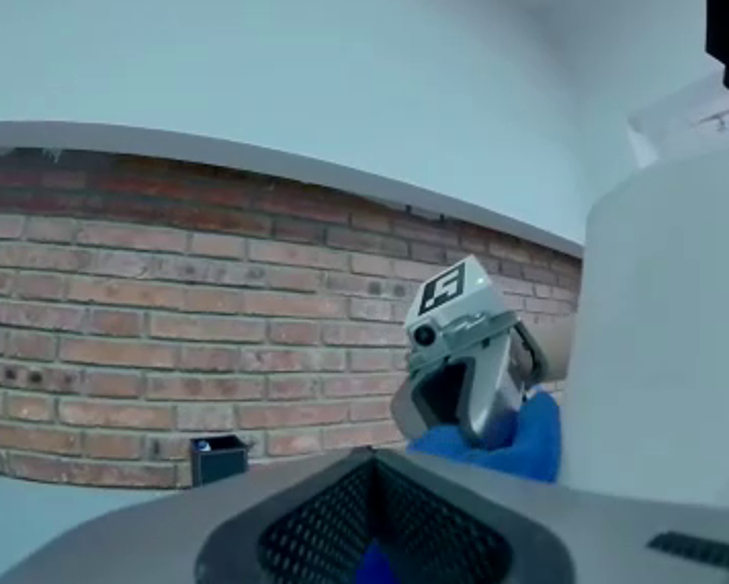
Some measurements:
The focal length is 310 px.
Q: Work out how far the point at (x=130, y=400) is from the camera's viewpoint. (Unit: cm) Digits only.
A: 51.3
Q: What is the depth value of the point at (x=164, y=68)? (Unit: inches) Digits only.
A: 20.1
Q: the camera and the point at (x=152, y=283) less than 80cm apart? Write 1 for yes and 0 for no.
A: 1
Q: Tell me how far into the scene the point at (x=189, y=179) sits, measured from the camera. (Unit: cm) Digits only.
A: 63.4
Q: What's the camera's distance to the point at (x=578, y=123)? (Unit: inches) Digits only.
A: 53.2
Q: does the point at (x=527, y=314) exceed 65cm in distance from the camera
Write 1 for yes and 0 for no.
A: 1
